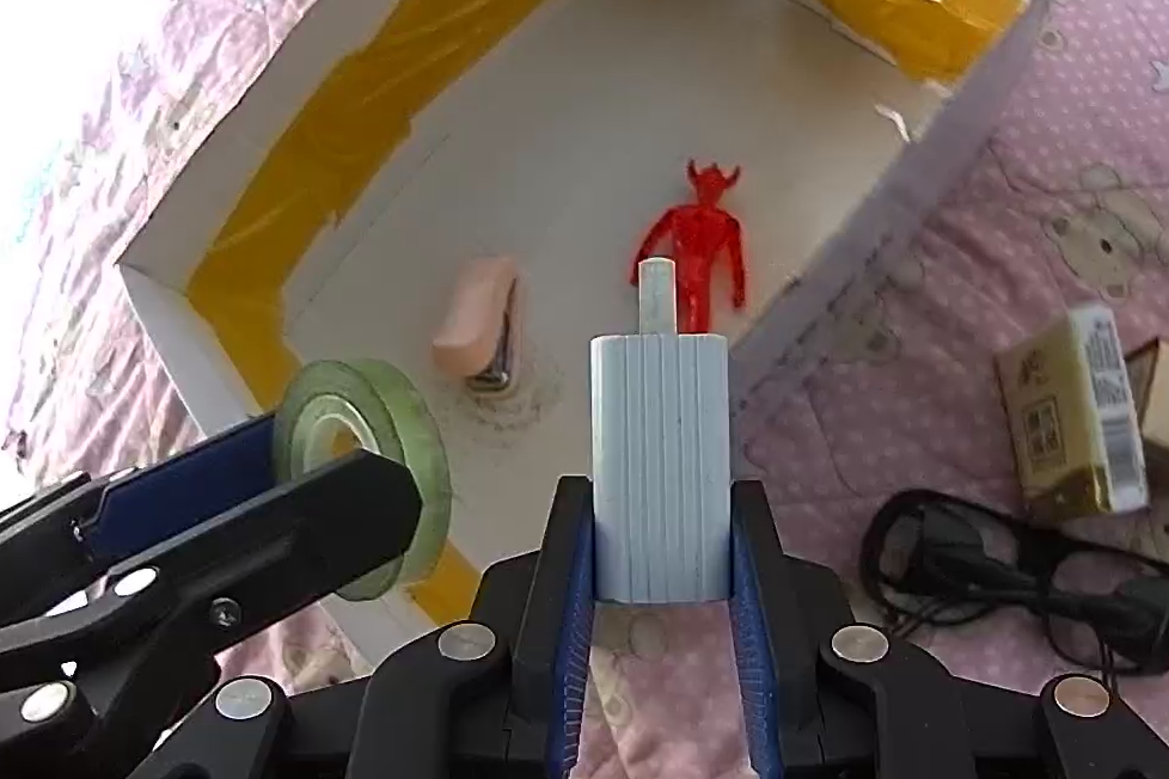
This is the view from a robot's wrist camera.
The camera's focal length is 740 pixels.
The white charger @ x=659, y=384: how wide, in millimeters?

Something like 21 millimeters.

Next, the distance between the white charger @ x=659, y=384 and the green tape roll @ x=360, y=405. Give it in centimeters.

Estimated: 5.7 centimeters.

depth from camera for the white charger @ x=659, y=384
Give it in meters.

Approximately 0.115 meters.

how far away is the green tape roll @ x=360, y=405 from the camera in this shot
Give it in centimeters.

Looks like 12.9 centimeters.

